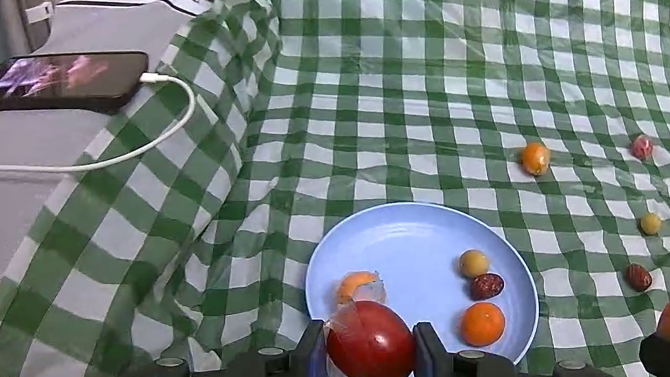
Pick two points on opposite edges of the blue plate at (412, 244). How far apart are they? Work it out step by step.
True span: about 19.9 cm
Opposite edges: (316, 247), (537, 300)
Span in the image = sqrt((537 - 316)^2 + (300 - 247)^2) = 227 px
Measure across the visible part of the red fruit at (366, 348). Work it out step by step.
True span: about 2.4 cm
Opposite edges: (343, 372), (399, 316)
Span in the image = sqrt((399 - 343)^2 + (372 - 316)^2) = 79 px
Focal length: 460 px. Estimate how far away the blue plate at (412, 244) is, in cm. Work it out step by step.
Depth = focal length * true span / span in the image = 460 * 19.9 / 227 = 40.3 cm
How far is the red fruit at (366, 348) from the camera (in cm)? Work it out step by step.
Depth = focal length * true span / span in the image = 460 * 2.4 / 79 = 14.0 cm
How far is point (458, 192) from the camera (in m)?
0.504
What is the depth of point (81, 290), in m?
0.226
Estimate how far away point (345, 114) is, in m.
0.588
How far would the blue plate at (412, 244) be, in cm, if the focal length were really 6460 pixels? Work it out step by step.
Depth = focal length * true span / span in the image = 6460 * 19.9 / 227 = 566.3 cm
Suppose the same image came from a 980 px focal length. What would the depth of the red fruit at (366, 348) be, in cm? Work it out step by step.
Depth = focal length * true span / span in the image = 980 * 2.4 / 79 = 29.8 cm
